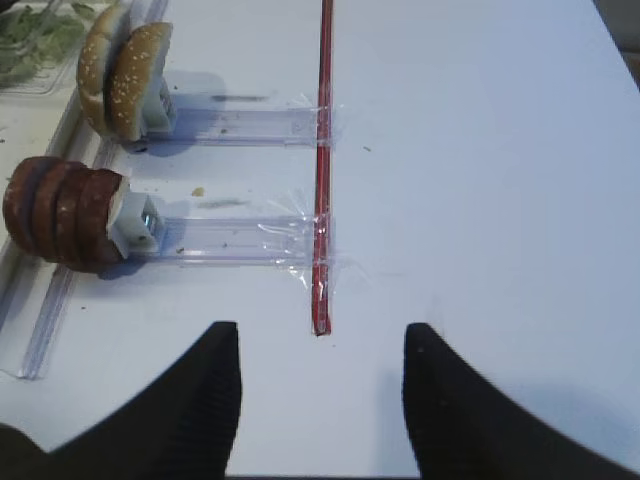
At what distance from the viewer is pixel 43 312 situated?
0.304 meters

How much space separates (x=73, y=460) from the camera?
6.5 centimetres

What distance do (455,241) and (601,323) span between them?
0.099 m

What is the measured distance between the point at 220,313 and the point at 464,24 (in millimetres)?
360

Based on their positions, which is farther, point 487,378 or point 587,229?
point 587,229

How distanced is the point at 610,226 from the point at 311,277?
21.0 centimetres

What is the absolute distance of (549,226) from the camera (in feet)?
1.115

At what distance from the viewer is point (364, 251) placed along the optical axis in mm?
328

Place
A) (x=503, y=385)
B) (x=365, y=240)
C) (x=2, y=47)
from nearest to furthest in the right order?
(x=503, y=385), (x=365, y=240), (x=2, y=47)

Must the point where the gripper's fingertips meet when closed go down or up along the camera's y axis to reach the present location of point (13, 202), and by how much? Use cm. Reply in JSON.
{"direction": "up", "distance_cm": 3.7}

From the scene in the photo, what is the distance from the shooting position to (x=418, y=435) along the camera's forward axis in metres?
0.104

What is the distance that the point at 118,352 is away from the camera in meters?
0.290

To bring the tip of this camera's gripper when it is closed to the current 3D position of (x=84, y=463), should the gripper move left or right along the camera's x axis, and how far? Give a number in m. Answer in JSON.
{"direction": "left", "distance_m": 0.031}

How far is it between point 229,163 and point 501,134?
8.48 inches

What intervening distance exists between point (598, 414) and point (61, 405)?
0.297m

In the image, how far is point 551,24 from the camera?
473mm

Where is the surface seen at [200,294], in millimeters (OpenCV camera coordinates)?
(-78, 44, 311)

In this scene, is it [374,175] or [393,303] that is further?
[374,175]

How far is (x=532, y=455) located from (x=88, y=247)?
27.1cm

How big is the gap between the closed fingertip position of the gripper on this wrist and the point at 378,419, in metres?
0.171

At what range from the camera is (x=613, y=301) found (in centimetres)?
30.9

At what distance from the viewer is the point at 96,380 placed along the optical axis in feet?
0.923

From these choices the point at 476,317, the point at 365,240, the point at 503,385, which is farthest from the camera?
the point at 365,240

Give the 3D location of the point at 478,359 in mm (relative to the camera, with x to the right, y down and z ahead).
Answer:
(91, 79, 288)

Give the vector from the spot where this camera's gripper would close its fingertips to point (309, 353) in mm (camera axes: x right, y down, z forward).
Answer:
(-8, 51, 167)

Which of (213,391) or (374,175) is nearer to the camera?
(213,391)

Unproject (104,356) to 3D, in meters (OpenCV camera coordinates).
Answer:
(-0.128, 0.077, 0.289)
